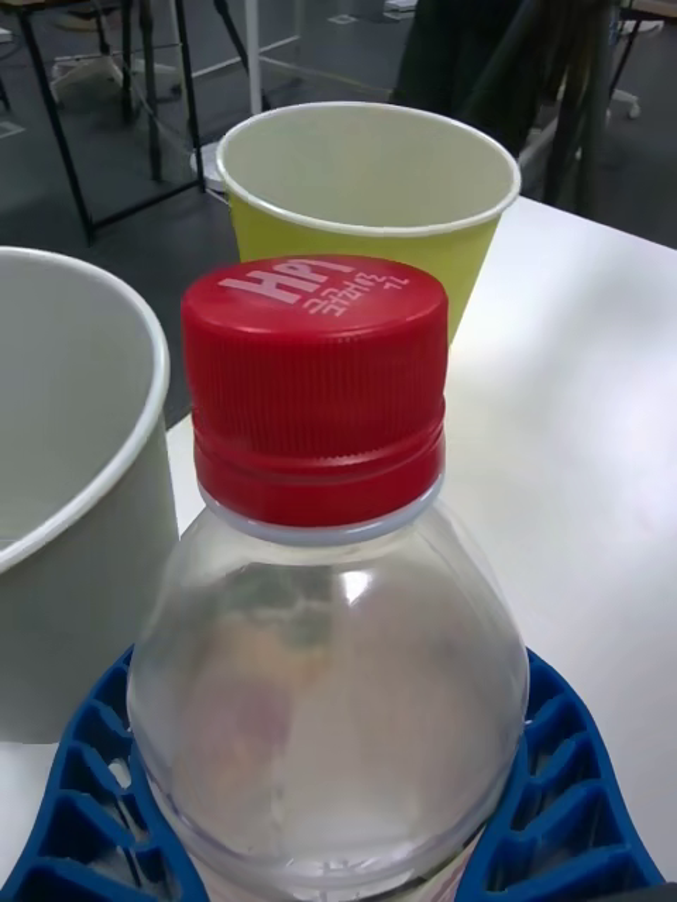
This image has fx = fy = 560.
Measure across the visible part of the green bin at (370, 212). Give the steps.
Physical size ≈ 20.0 cm
Edge pixels: (220, 141), (490, 245)
Apparent size = √((490 − 220)² + (245 − 141)²) = 289 px
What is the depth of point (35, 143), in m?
2.616
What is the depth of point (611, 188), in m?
2.637
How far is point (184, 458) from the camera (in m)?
0.492
